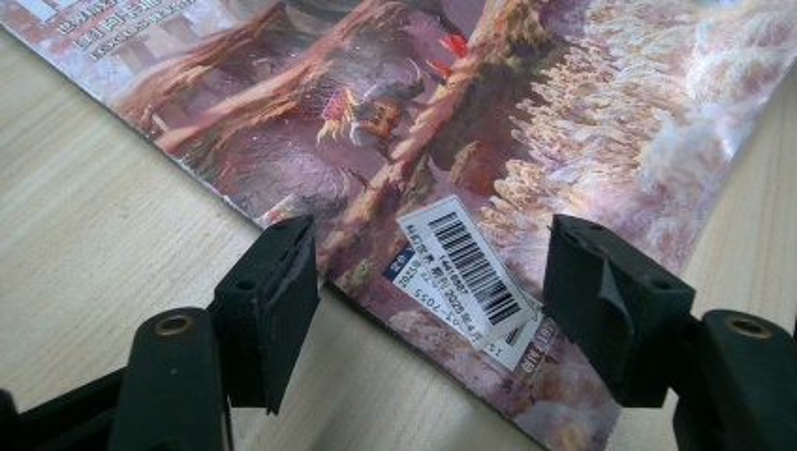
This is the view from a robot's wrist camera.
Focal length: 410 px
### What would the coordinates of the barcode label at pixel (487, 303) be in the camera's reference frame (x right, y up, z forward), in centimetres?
(2.4, -2.1, 10.9)

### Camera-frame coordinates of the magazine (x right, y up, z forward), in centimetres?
(1.1, 3.3, 13.0)

